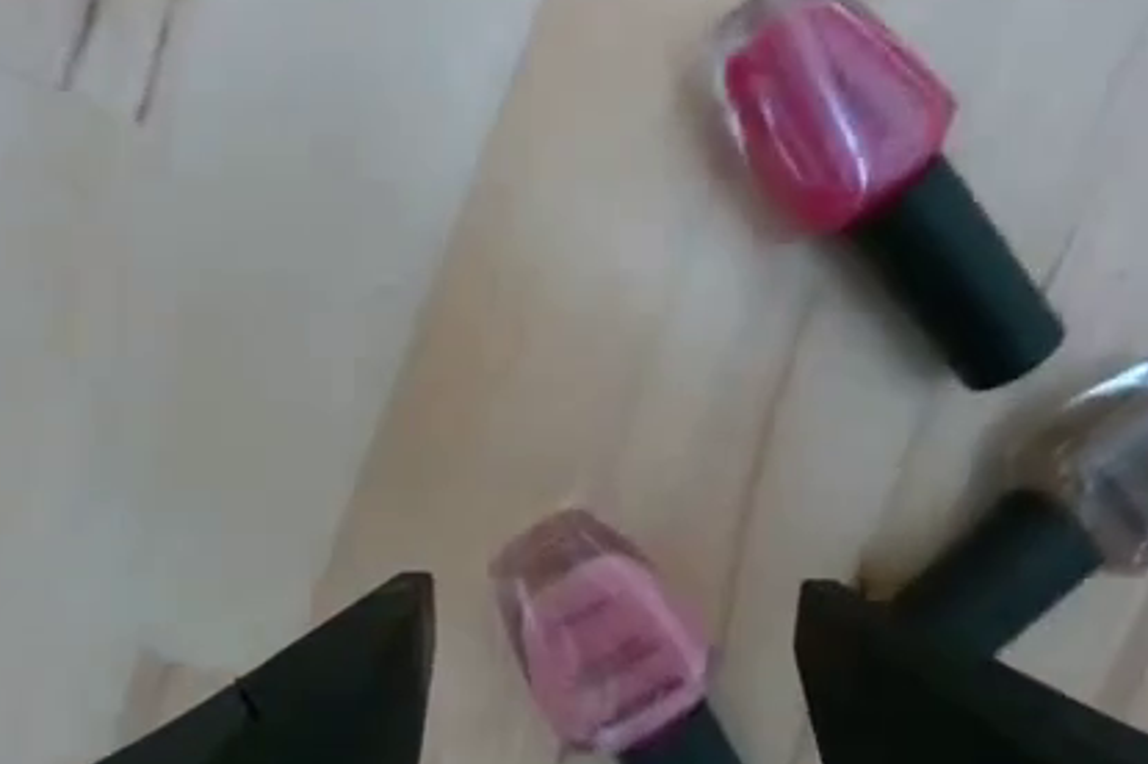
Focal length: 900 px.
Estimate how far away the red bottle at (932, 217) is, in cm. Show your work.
True size ≈ 6.6 cm
Edge pixels: (731, 16), (1058, 343)
Size in the image = √((1058 - 731)² + (343 - 16)²) = 462 px
Depth = focal length · true size / size in the image = 900 · 6.6 / 462 = 12.9 cm
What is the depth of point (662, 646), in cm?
12.9
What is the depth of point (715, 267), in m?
0.138
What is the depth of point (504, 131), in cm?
13.1
